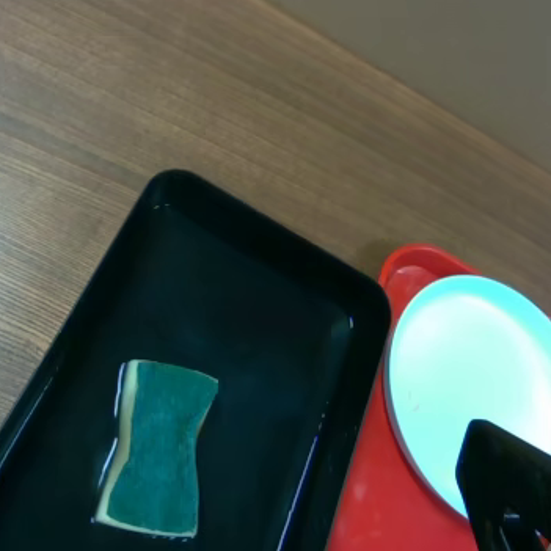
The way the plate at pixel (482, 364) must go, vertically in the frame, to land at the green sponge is down.
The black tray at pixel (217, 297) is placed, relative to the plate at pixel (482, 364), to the left in this shot.
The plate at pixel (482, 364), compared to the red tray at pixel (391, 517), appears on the right side in the image.
